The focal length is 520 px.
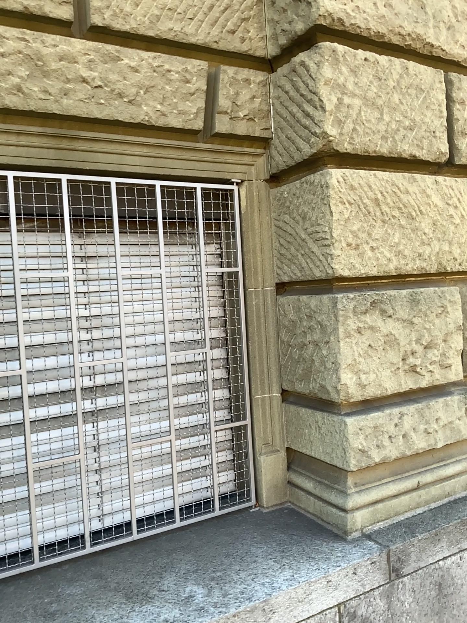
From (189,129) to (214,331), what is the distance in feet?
2.97

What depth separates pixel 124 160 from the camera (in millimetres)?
2117

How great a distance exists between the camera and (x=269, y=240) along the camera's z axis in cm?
240

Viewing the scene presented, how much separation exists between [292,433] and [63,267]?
1249 millimetres

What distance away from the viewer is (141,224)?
230 cm

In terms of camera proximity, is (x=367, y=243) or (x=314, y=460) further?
(x=314, y=460)

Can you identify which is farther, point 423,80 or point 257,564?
point 423,80

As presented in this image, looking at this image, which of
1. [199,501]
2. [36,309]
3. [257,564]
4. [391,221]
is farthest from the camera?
[199,501]

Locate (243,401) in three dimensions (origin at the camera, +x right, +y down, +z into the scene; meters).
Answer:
(0.05, 0.47, 2.51)

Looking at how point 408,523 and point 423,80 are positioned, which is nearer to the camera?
point 408,523

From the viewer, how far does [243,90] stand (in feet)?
7.48

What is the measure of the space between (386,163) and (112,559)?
1.98m

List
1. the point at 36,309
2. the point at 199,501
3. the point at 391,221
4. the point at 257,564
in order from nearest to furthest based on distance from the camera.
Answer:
1. the point at 257,564
2. the point at 36,309
3. the point at 391,221
4. the point at 199,501

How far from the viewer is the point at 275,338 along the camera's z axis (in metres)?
2.40

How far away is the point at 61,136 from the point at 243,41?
0.93 metres

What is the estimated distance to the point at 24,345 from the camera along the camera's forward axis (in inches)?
80.7

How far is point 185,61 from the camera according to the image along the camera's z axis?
2.16m

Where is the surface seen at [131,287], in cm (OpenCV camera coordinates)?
(-45, -8, 229)

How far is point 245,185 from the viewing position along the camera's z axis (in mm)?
2369

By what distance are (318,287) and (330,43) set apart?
1.02 m

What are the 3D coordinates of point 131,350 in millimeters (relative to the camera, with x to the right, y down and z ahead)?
(-450, 203, 2293)

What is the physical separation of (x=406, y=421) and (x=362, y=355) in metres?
0.36

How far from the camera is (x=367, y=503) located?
2.17m
